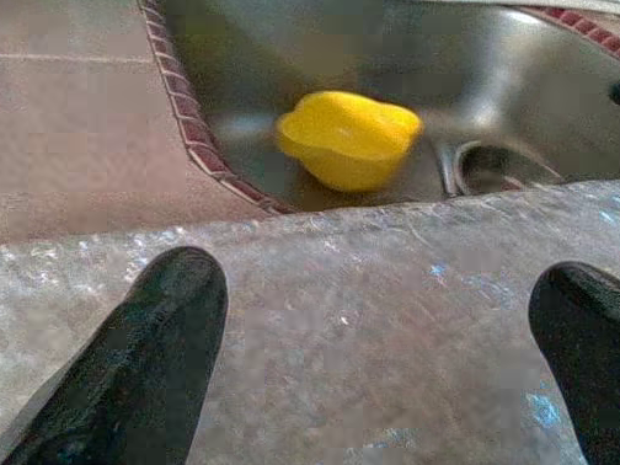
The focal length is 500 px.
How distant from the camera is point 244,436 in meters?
0.098

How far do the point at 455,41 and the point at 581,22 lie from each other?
12.7 centimetres

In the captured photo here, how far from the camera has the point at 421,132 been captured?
501 millimetres

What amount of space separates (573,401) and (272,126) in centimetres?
39.1

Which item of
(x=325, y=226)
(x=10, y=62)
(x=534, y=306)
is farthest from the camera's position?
(x=10, y=62)

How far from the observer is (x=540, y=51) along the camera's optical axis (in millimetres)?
485

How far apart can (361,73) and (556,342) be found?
1.343 feet

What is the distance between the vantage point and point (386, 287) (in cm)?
13.5

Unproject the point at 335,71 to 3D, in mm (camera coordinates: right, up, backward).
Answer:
(23, 144, -453)

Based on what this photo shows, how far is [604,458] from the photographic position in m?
0.073

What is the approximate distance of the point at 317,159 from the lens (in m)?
0.408

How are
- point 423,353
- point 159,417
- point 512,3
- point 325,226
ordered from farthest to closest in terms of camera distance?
1. point 512,3
2. point 325,226
3. point 423,353
4. point 159,417

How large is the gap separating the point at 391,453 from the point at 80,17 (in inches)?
9.86

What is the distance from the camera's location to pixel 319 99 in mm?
452

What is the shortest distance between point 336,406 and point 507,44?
1.596 ft

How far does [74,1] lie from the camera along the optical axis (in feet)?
0.867

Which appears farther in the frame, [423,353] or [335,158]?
[335,158]

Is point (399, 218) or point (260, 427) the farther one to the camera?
point (399, 218)

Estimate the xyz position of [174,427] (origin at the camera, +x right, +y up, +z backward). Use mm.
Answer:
(-20, -29, -74)

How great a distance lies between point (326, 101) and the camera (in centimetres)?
45.2

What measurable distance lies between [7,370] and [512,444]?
0.108 m

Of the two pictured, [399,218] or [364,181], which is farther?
[364,181]

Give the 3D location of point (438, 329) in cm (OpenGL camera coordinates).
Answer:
(3.4, -2.6, -12.7)
